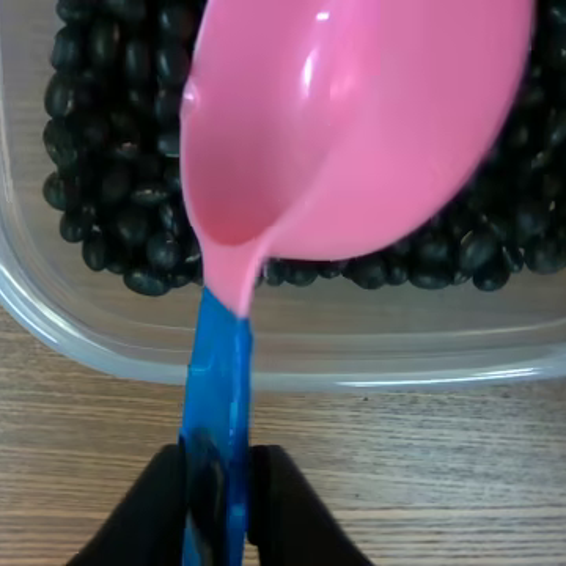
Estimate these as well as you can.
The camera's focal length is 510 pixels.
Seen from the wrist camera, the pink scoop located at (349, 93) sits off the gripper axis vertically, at 64 millimetres up.
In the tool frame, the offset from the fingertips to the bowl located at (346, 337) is 44 millimetres right, 25 millimetres down and 91 millimetres forward.
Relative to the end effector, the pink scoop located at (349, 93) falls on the right.
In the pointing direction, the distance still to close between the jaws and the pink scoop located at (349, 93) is 27 millimetres.
